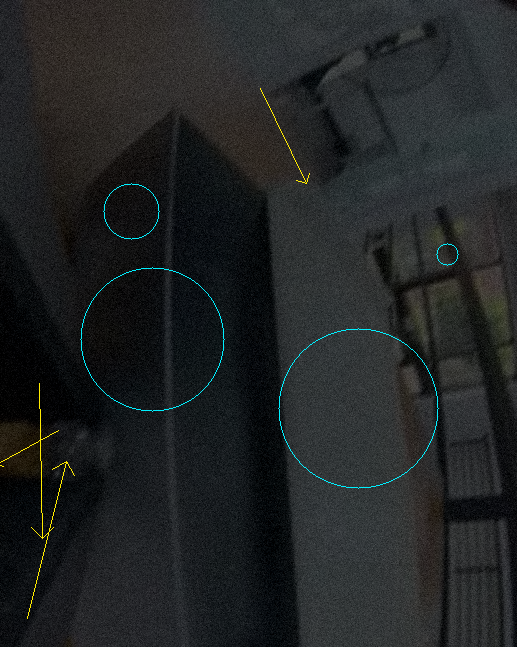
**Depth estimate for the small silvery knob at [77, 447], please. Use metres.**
0.099 m

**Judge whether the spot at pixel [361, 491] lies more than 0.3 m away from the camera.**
no

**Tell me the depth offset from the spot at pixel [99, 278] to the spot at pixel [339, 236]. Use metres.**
0.077 m

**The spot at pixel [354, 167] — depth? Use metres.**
3.858 m

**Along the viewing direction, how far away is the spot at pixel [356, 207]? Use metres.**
2.624 m

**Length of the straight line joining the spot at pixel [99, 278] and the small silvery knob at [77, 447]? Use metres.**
0.064 m

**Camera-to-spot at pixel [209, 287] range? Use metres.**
0.213 m

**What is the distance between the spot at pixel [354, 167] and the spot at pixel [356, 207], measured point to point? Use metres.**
1.498 m

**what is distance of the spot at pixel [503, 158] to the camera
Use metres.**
2.160 m

